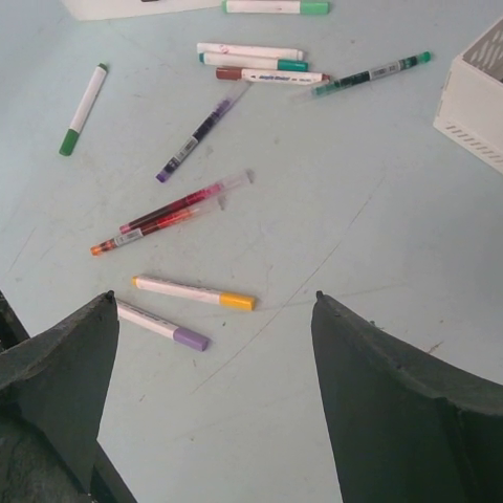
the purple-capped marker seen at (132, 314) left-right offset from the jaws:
3.1in to the left
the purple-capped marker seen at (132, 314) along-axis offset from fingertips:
5.6in
